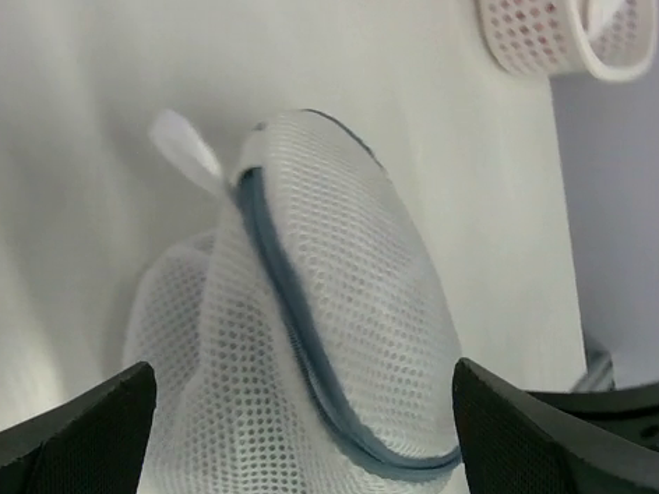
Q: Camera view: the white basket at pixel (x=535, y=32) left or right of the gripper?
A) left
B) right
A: B)
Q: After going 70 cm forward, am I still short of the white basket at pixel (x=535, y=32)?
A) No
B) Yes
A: A)
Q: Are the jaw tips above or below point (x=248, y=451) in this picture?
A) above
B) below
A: A)
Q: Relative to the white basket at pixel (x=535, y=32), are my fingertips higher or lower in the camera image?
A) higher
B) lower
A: B)
